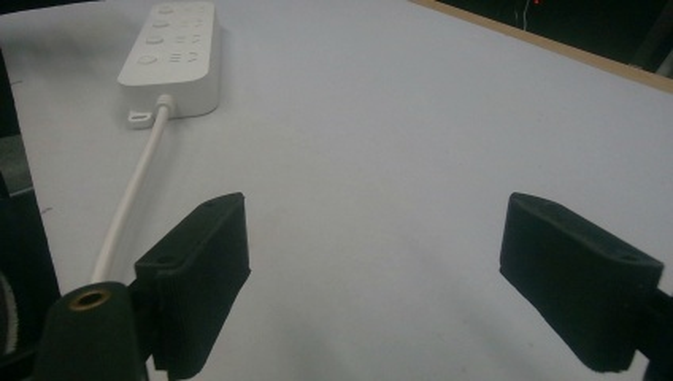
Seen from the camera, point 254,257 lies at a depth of 18 centimetres.
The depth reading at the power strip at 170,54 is 29 centimetres.
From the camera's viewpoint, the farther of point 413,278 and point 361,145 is point 361,145.
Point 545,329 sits 16 centimetres from the camera.
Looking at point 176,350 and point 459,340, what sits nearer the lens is point 176,350.
